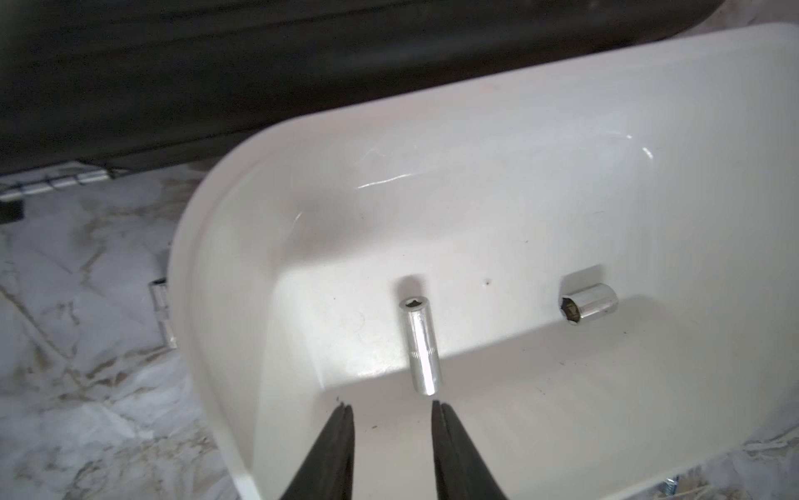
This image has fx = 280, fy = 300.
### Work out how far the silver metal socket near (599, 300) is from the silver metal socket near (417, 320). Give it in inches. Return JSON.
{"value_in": 4.1}

